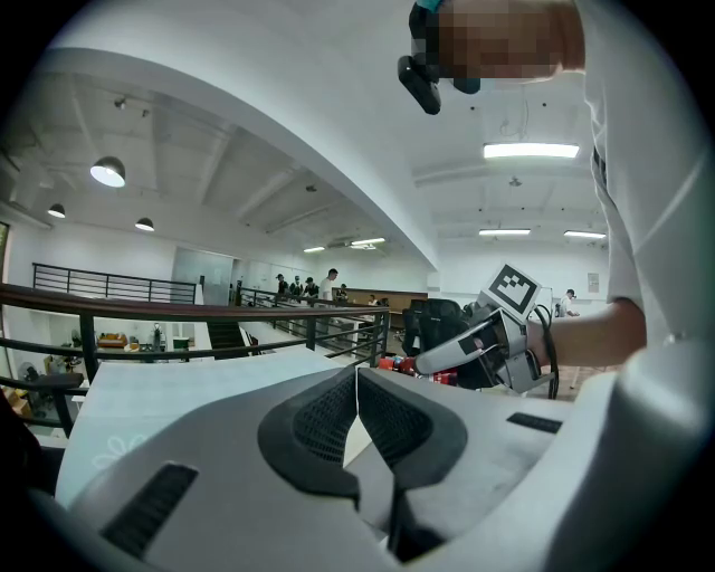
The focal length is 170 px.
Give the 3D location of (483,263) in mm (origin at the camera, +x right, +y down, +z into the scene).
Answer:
(3764, -679, 4337)

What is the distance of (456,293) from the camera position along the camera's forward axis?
4754mm

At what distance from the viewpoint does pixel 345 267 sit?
20.862 feet

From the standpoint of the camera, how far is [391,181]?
2207mm

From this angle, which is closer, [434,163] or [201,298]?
[434,163]

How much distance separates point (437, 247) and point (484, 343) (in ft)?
17.64

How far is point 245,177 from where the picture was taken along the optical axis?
3.16 metres

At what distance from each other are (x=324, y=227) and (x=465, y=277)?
4.87m

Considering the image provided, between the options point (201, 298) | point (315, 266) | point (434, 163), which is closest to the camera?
point (434, 163)

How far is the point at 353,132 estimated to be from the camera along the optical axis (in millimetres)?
1456

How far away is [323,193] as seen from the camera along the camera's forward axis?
151.58 inches

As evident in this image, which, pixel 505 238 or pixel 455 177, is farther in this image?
pixel 505 238

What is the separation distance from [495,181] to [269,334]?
5842 millimetres

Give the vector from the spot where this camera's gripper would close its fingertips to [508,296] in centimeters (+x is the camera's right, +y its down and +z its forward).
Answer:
(17.5, -4.0, 5.3)

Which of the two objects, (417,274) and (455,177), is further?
(417,274)

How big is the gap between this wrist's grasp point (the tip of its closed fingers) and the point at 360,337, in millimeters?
3017

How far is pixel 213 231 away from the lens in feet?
14.78

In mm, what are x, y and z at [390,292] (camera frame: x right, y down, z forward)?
(1139, 216, 5662)

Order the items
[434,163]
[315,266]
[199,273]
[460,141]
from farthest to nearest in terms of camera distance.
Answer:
[315,266], [199,273], [434,163], [460,141]

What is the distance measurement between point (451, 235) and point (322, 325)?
4578mm

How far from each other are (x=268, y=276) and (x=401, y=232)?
5442 millimetres

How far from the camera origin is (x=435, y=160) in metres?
2.50

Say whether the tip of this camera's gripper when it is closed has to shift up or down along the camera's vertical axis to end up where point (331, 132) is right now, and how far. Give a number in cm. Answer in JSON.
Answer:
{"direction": "up", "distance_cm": 142.5}

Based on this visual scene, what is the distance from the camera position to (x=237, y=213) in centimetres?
489.3

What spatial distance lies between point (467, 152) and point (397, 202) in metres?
1.65

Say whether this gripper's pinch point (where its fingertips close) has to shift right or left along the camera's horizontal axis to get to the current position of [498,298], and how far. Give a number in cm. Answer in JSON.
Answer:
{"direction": "right", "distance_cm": 16.1}

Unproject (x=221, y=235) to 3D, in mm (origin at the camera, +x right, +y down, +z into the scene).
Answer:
(-4603, -1731, 4736)
